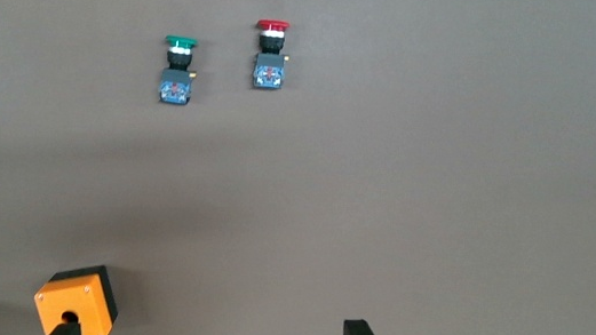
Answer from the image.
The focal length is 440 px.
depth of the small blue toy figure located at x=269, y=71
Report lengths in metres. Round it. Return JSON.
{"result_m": 0.52}
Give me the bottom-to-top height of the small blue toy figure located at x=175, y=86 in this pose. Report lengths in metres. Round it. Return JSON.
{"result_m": 0.03}
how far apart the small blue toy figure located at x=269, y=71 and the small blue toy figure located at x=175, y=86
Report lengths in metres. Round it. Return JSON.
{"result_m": 0.11}
